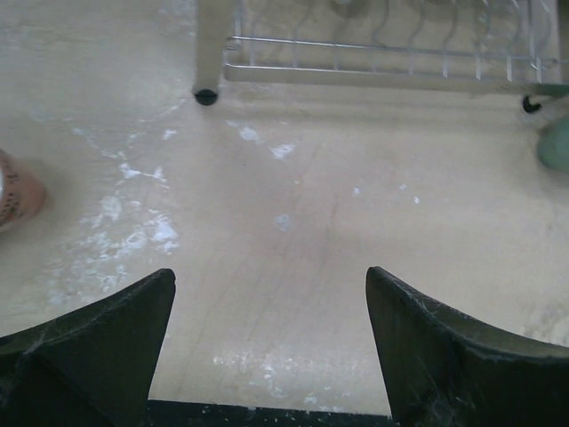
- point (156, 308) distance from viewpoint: 126 millimeters
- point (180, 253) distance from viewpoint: 318 millimeters
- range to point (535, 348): 63 millimeters
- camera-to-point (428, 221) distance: 379 millimeters
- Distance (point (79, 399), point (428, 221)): 363 millimeters
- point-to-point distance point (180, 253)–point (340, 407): 224 millimeters
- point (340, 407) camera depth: 351 millimeters
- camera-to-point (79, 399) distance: 79 millimeters
